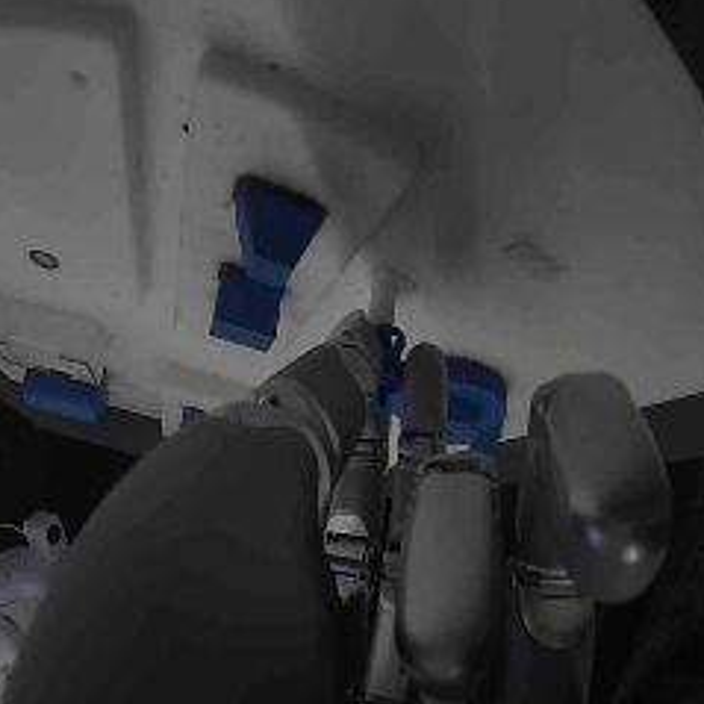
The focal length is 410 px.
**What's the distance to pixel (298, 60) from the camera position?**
Maybe 0.081 meters.

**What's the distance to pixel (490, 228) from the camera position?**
Maybe 0.114 meters.

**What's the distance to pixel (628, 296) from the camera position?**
Maybe 0.121 meters.

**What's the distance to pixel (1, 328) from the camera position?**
Maybe 0.166 meters.

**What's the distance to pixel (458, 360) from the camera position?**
Maybe 0.178 meters.

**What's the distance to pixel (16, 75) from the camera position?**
Maybe 0.066 meters.

